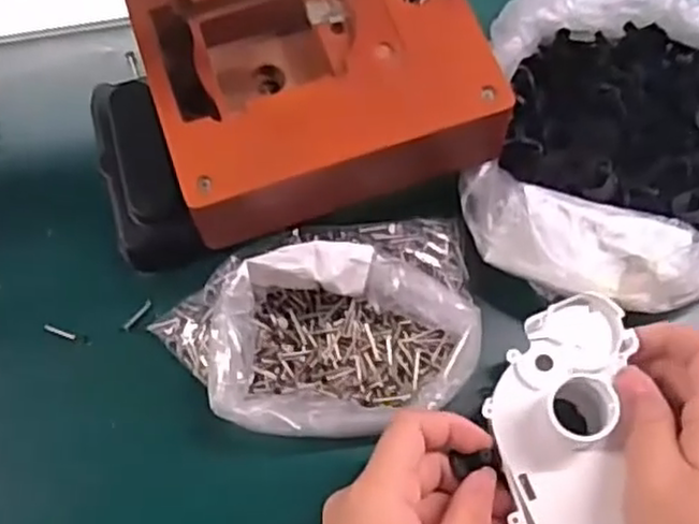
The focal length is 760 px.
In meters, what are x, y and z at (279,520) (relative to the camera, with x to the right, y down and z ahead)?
(-0.032, 0.119, 0.339)

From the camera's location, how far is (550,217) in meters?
0.348

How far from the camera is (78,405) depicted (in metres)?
0.363

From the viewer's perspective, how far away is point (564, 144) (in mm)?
376

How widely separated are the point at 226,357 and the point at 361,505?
0.311ft

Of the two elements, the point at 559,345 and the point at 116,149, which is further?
the point at 116,149

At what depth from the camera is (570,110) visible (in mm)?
382

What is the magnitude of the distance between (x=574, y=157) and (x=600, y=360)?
0.106 m

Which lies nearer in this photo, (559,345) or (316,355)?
(559,345)

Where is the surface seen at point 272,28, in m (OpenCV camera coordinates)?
(-0.039, -0.117, 0.394)

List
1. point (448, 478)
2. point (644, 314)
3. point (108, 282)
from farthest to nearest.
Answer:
point (108, 282) > point (644, 314) > point (448, 478)

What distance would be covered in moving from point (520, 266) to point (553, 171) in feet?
0.161

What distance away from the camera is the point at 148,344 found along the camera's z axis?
374mm

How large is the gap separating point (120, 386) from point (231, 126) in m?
0.137

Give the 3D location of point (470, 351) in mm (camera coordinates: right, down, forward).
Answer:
(55, 42, 346)

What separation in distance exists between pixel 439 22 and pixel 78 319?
22.5 cm

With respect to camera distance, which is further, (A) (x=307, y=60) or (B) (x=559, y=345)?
(A) (x=307, y=60)

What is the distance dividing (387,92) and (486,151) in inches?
2.42

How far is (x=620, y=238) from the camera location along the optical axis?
349 mm

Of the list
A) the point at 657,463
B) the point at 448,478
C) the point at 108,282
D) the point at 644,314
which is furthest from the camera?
the point at 108,282

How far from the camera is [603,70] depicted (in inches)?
15.47

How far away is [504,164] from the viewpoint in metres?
0.374

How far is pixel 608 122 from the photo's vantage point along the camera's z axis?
38.2 centimetres
